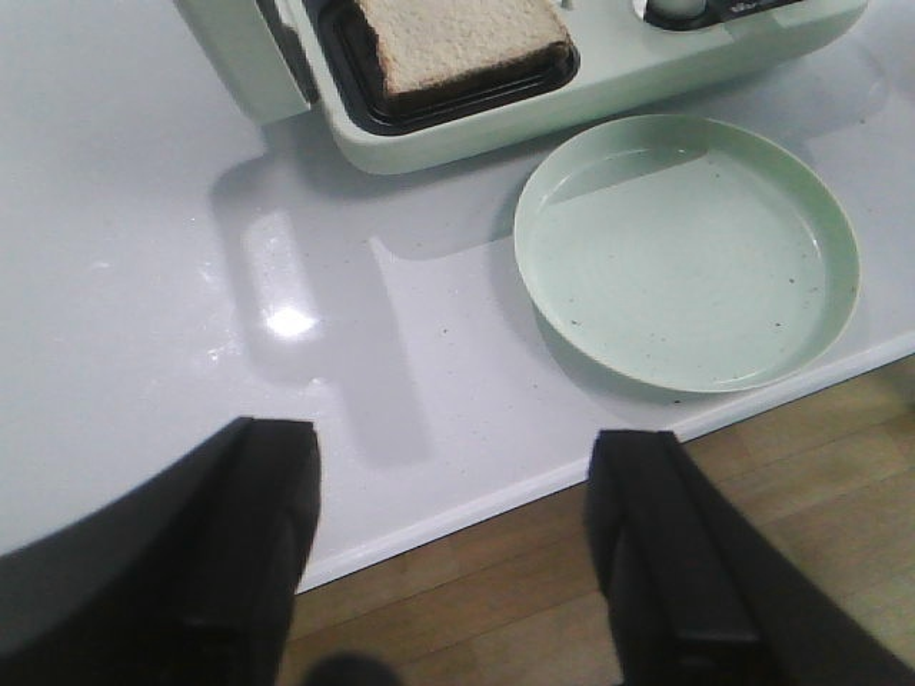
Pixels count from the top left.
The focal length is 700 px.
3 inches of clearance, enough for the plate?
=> No
